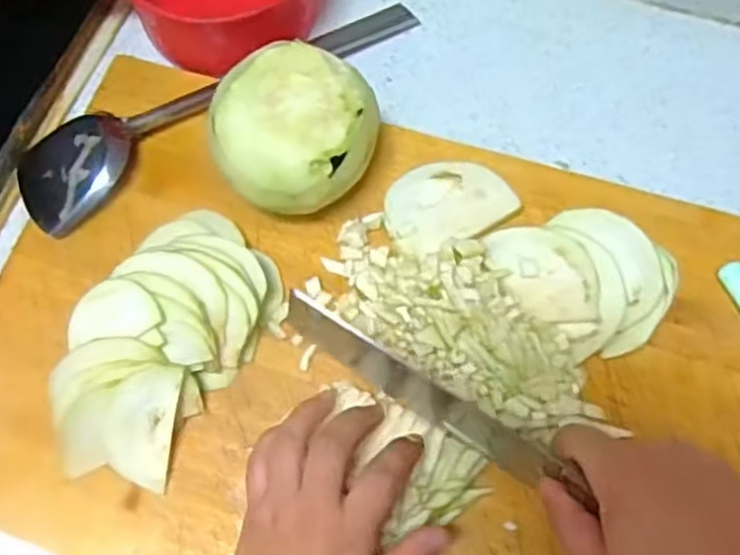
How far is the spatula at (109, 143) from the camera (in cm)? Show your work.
Edges: (32, 221), (400, 3)
Real size ≈ 33.9 cm
Apparent size = √((400 - 32)² + (221 - 3)²) = 428 px
Focal length ≈ 730 px
Distance from the camera = focal length · real size / apparent size = 730 · 33.9 / 428 = 57.8 cm
